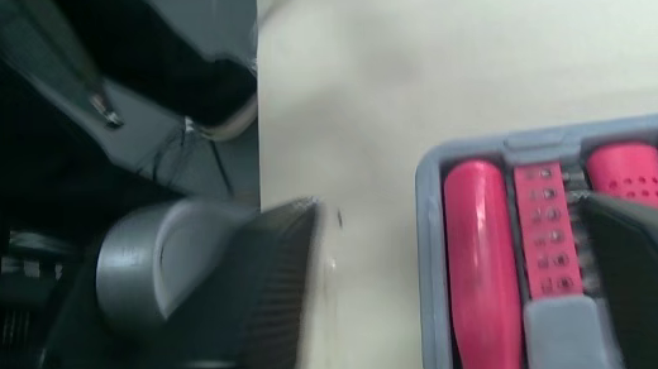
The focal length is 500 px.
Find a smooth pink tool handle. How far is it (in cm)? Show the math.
Location: (486, 303)
Opposite edges: (450, 300), (517, 295)
Apparent size = sqrt((517 - 450)**2 + (300 - 295)**2) = 67 px
Actual size ~ 2.1 cm
Depth = focal length * actual size / apparent size = 500 * 2.1 / 67 = 15.7 cm
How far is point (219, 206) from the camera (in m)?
0.30
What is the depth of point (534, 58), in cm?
20.9
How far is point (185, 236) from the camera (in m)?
0.27
